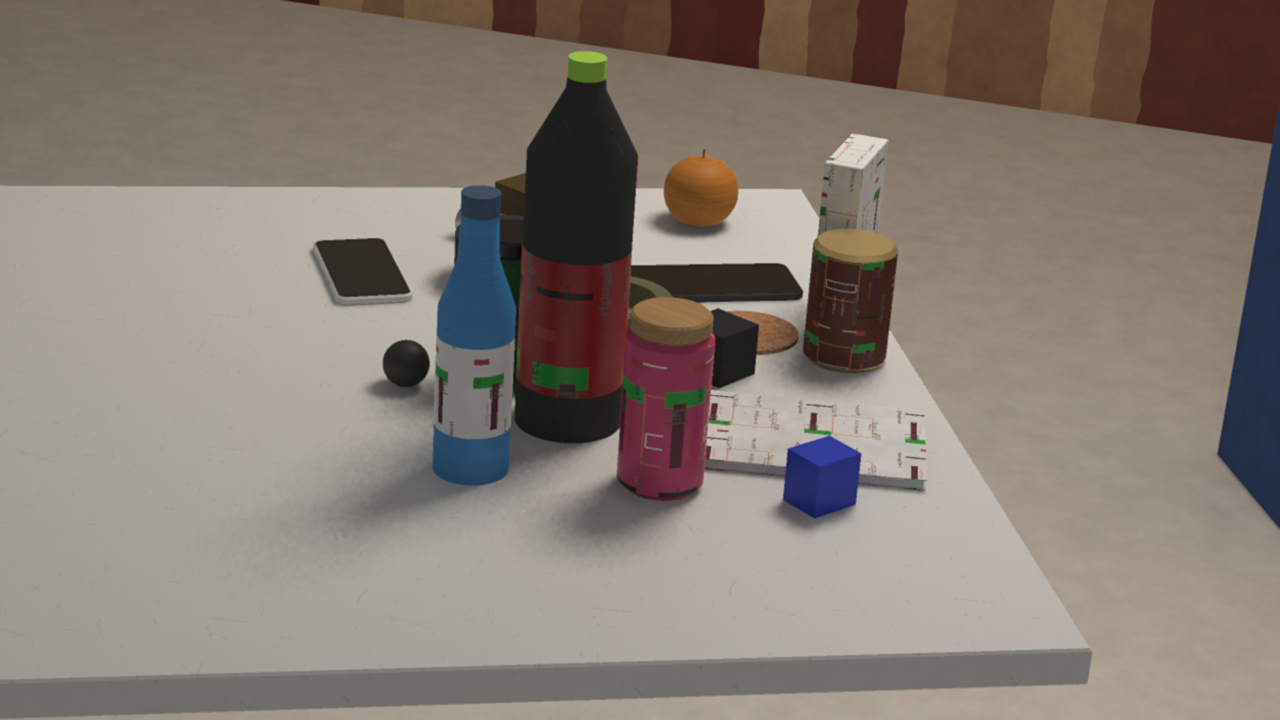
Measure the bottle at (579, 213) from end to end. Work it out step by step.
Actual span ≈ 31.7 cm
Opposite edges: (568, 442), (587, 51)
Span in the image = √((587 − 568)² + (442 − 51)²) = 391 px
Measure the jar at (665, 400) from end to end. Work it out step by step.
Actual span ≈ 15.7 cm
Opposite edges: (659, 500), (673, 298)
Span in the image = √((673 − 659)² + (500 − 298)²) = 202 px
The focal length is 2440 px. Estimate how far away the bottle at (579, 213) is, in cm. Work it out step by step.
Depth = focal length × actual span ÷ span in the image = 2440 × 31.7 ÷ 391 = 197.8 cm
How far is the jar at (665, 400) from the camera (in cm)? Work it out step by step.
Depth = focal length × actual span ÷ span in the image = 2440 × 15.7 ÷ 202 = 189.6 cm
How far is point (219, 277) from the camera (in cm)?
224.3
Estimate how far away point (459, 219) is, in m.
2.359
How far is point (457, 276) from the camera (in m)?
1.839
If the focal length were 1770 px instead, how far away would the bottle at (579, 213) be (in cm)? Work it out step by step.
Depth = focal length × actual span ÷ span in the image = 1770 × 31.7 ÷ 391 = 143.5 cm
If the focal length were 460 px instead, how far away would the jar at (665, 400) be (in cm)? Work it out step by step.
Depth = focal length × actual span ÷ span in the image = 460 × 15.7 ÷ 202 = 35.8 cm
